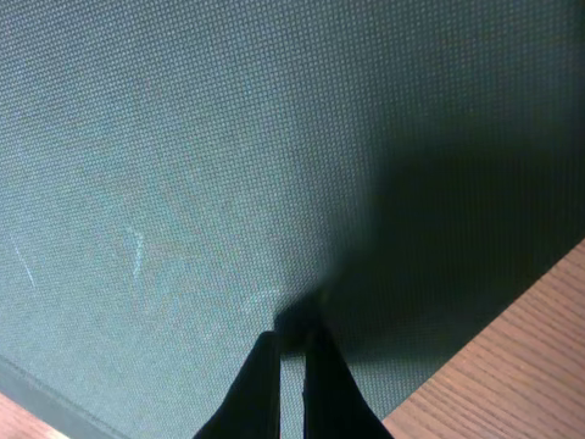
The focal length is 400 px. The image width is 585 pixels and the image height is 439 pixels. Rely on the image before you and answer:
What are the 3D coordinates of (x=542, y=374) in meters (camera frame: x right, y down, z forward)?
(0.114, 0.071, 0.184)

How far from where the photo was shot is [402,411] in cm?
20.2

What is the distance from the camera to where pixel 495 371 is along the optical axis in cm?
18.7

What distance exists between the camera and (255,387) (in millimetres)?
67

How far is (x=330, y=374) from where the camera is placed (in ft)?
0.241

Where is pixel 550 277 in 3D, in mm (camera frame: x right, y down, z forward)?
(108, 24, 169)

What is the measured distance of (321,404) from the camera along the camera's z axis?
0.066m

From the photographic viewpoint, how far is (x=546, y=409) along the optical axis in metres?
0.189

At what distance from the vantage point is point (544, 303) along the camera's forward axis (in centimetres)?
17.3

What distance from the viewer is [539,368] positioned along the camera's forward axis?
18.3 cm

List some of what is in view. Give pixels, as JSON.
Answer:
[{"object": "woven lid", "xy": [134, 160]}]
